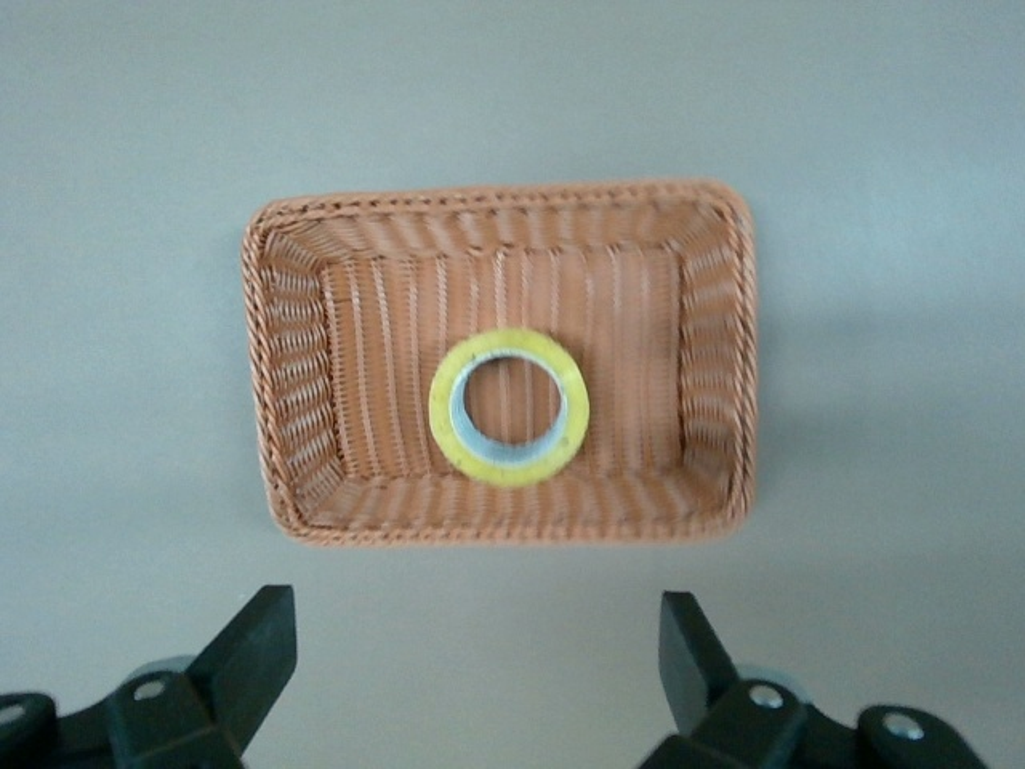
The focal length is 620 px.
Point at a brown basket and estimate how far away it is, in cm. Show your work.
Position in the image: (635, 271)
Edge pixels: (253, 376), (754, 356)
Apparent size = √((754 - 253)² + (376 - 356)²) = 501 px
True size ≈ 34.4 cm
Depth = focal length · true size / apparent size = 620 · 34.4 / 501 = 42.6 cm
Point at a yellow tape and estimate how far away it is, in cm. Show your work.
Position in the image: (497, 463)
Edge pixels: (430, 407), (588, 407)
Apparent size = 588 - 430 = 158 px
True size ≈ 11.1 cm
Depth = focal length · true size / apparent size = 620 · 11.1 / 158 = 43.6 cm
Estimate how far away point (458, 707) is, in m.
0.526
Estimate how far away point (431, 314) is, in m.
0.478
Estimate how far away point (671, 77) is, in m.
0.454
